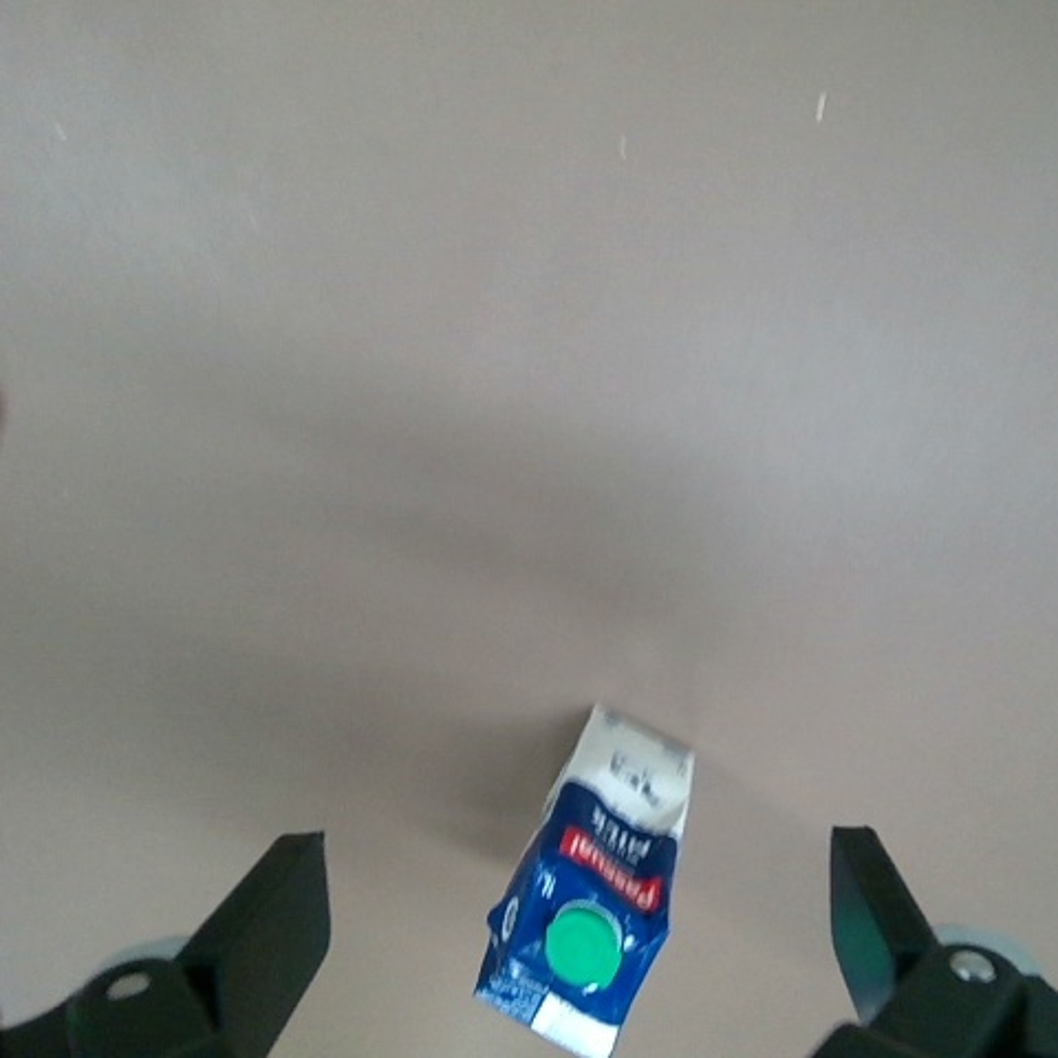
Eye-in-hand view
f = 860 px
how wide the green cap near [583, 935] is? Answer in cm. 3.4 cm wide.
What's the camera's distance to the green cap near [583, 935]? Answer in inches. Its depth is about 15.2 in.
